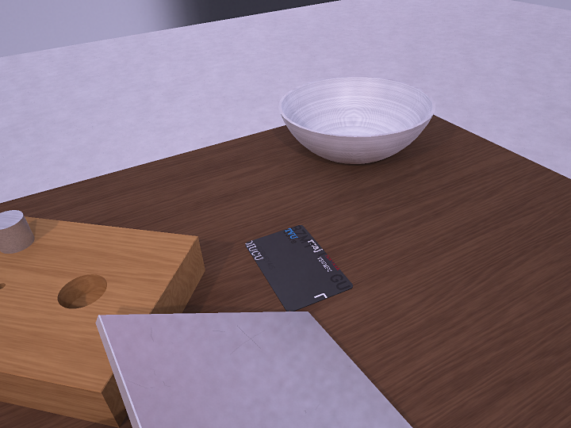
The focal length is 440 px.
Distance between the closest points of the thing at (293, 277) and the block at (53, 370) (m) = 0.039
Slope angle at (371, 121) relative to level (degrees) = 39
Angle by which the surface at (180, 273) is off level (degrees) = 89
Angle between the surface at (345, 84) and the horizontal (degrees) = 70
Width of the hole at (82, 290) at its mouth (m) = 0.030
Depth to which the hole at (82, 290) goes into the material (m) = 0.016
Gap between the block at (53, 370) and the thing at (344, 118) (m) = 0.157
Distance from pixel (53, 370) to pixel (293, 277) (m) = 0.166
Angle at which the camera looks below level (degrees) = 36
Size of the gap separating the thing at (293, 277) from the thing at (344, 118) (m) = 0.087
